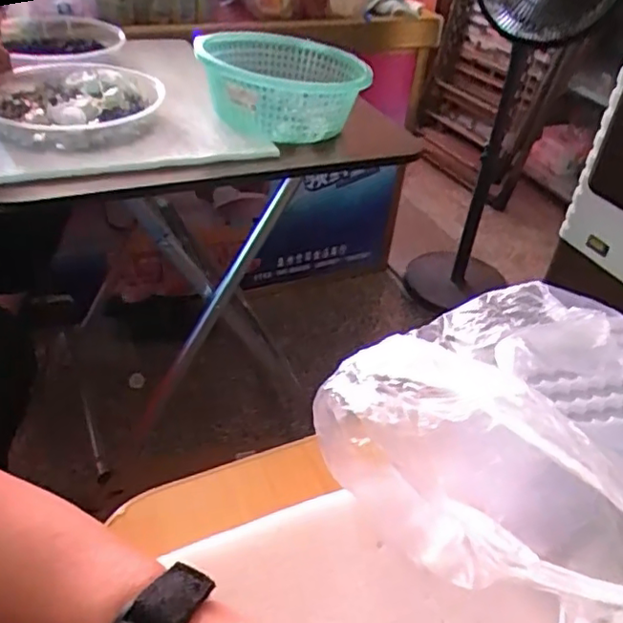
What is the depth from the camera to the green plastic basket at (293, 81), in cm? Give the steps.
Edge pixels: (193, 43), (372, 81)
True size across the line of sight ≈ 25.8 cm
Apparent size = sqrt((372 - 193)^2 + (81 - 43)^2) = 183 px
Focal length ≈ 610 px
Distance = focal length * true size / apparent size = 610 * 25.8 / 183 = 86.0 cm
